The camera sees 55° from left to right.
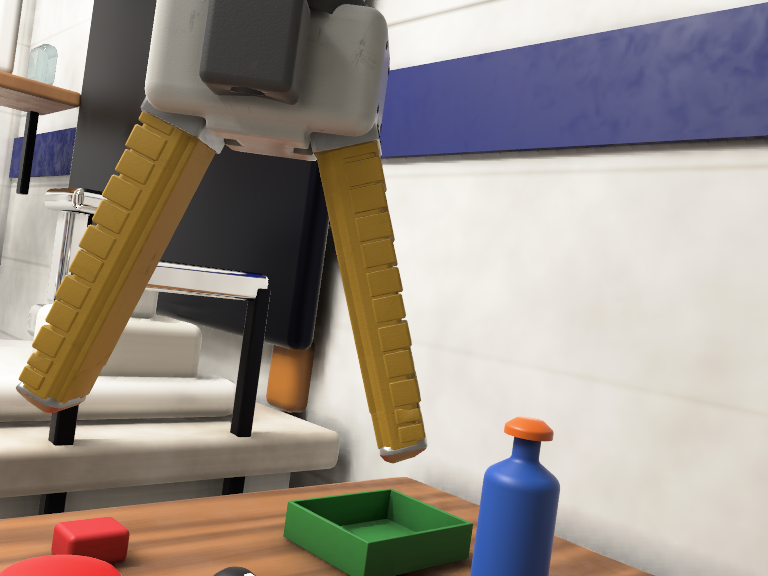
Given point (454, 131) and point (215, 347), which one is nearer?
point (454, 131)

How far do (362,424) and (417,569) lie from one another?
494 mm

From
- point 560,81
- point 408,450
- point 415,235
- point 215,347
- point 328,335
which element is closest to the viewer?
point 408,450

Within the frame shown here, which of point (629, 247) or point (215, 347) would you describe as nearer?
point (629, 247)

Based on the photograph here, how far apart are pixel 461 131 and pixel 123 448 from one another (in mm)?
622

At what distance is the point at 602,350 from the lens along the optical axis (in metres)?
0.871

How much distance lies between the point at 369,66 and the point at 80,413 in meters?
0.849

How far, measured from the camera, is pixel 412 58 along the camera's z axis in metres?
1.160

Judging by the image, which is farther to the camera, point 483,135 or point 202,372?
point 202,372

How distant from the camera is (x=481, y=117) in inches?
40.47

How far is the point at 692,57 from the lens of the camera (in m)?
0.814

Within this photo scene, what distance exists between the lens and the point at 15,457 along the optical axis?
826mm

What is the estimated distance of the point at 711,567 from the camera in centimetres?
75.7

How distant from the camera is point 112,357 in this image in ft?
3.361

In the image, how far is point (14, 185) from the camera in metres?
2.576

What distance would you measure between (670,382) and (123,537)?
575 millimetres

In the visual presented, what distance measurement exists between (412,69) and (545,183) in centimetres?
32.1

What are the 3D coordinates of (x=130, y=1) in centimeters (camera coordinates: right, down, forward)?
(-62.6, -70.8, 181.8)

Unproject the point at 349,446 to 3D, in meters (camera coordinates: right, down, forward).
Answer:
(-0.055, 0.253, 1.177)

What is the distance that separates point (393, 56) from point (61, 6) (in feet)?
5.587

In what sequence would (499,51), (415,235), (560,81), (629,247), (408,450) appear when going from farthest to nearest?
(415,235), (499,51), (560,81), (629,247), (408,450)

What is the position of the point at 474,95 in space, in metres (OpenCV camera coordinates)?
(0.128, -0.272, 1.042)

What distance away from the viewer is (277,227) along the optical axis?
4.137 ft
